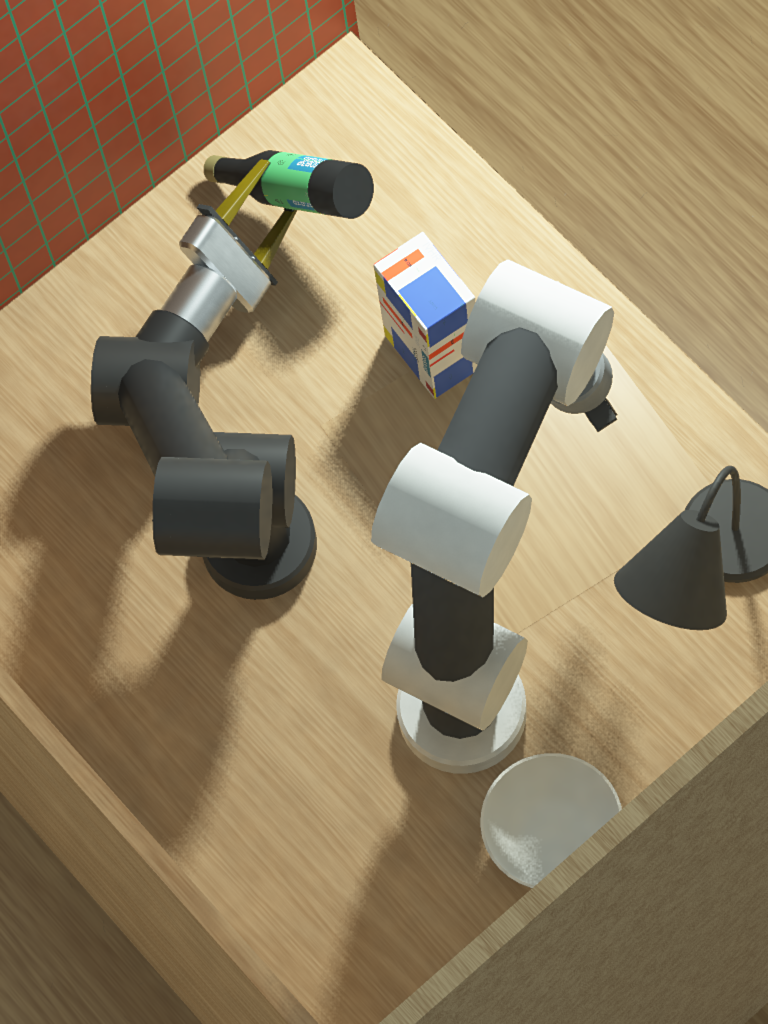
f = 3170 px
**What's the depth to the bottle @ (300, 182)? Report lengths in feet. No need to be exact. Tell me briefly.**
11 ft or so.

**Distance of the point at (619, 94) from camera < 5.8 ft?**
Nope.

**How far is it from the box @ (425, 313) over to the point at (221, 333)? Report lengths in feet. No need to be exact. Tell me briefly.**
About 1 ft.

